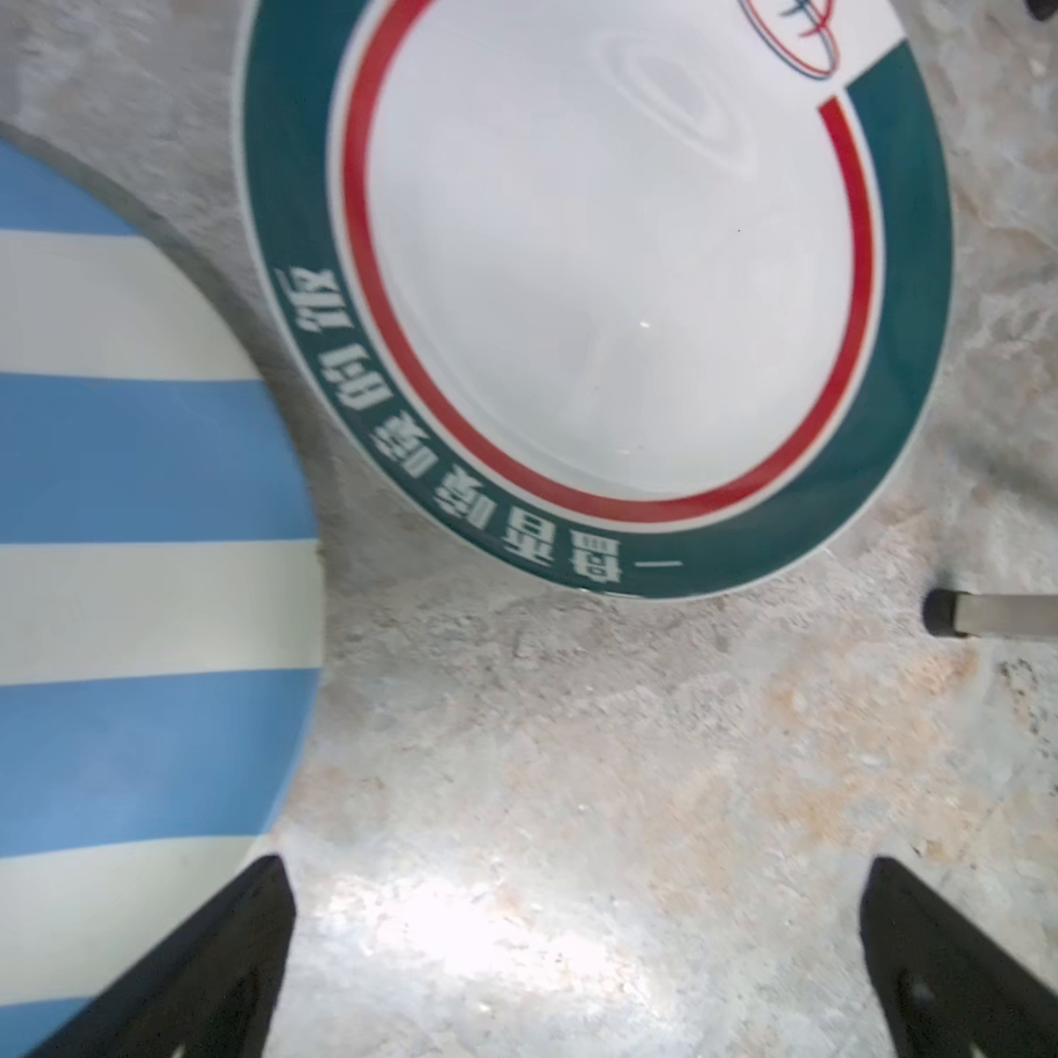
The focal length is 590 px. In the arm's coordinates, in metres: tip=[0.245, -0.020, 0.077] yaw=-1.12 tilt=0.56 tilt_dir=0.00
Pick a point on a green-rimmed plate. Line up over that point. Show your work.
Green-rimmed plate: pixel (611, 273)
Going straight down, the gripper lands at: (500, 748)
Gap right in the picture: about 0.031 m
Gap up in the picture: about 0.125 m
Picture right, in the arm's axes = (cos(yaw), sin(yaw)) = (cos(-1.12), sin(-1.12)) = (0.436, -0.900)
Picture up, in the arm's axes = (-sin(yaw), cos(yaw)) = (0.900, 0.436)
Move = gap right * picture right + gap up * picture up = 0.031 * (0.436, -0.900) + 0.125 * (0.900, 0.436) = (0.126, 0.027) m
Target = tip + move = (0.245, -0.020) + (0.126, 0.027) = (0.371, 0.007) m
Length of the move = sqrt(0.126^2 + 0.027^2) = 0.129 m
Lined up before the move (within 0.02 m)? 0.129 >= 0.02, so no
